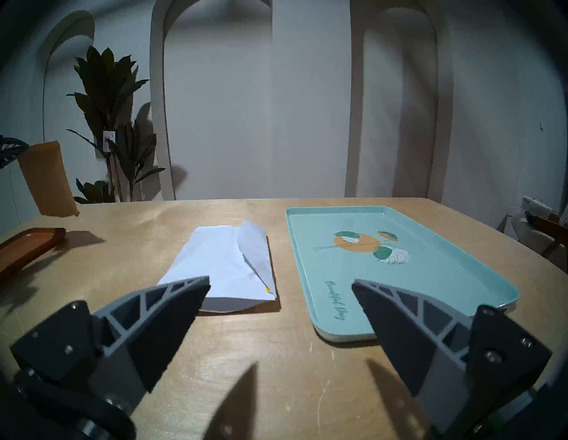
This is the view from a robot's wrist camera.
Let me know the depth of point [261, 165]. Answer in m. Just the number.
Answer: 1.620
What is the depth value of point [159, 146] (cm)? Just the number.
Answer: 140.6
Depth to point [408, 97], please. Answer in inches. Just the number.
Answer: 59.2
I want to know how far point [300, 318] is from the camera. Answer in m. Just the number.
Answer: 0.197
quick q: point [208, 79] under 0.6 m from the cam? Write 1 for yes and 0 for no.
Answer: 0
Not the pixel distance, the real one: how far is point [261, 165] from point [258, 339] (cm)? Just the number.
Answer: 153.7
